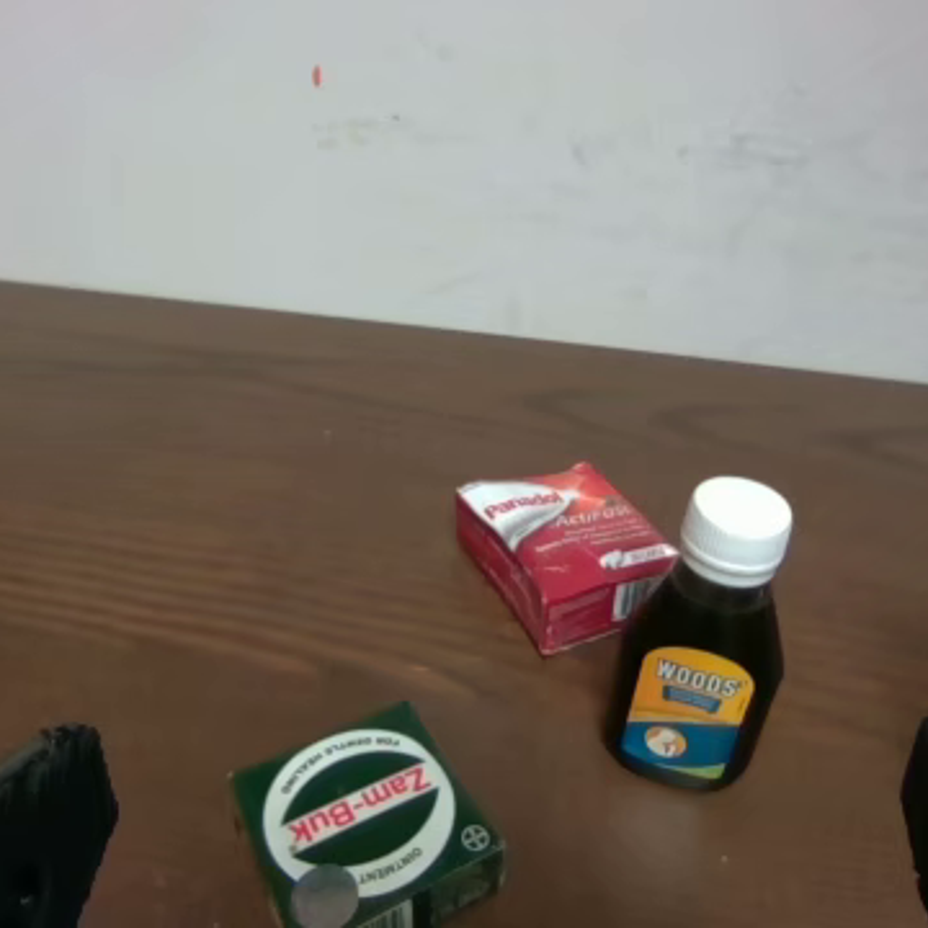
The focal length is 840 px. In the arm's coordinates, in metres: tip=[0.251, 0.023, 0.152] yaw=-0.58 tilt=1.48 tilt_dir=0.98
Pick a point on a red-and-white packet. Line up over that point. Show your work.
Red-and-white packet: at (565, 545)
Where the gripper would land: below the picture
Offset right in the picture ≈ 0.043 m
Offset up in the picture ≈ 0.217 m
Picture right, in the arm's axes = (cos(yaw), sin(yaw)) = (cos(-0.58), sin(-0.58)) = (0.836, -0.548)
Picture up, in the arm's axes = (-sin(yaw), cos(yaw)) = (0.548, 0.836)
Move = offset right * picture right + offset up * picture up = 0.043 * (0.836, -0.548) + 0.217 * (0.548, 0.836) = (0.155, 0.158) m
Target = tip + move = (0.251, 0.023) + (0.155, 0.158) = (0.406, 0.181) m
Length of the move = sqrt(0.155^2 + 0.158^2) = 0.221 m
Lined up before the move (within 0.02 m)? 0.221 >= 0.02, so no
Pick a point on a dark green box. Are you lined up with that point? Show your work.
Dark green box: at (359, 815)
Where the gripper would land: below the picture
Offset right in the picture ≈ -0.026 m
Offset up in the picture ≈ 0.092 m
Picture right, in the arm's axes = (cos(yaw), sin(yaw)) = (cos(-0.58), sin(-0.58)) = (0.836, -0.548)
Picture up, in the arm's axes = (-sin(yaw), cos(yaw)) = (0.548, 0.836)
Move = offset right * picture right + offset up * picture up = -0.026 * (0.836, -0.548) + 0.092 * (0.548, 0.836) = (0.029, 0.091) m
Target = tip + move = (0.251, 0.023) + (0.029, 0.091) = (0.280, 0.114) m
Length of the move = sqrt(0.029^2 + 0.091^2) = 0.096 m
Lined up (within 0.02 m)? 0.096 >= 0.02, so no
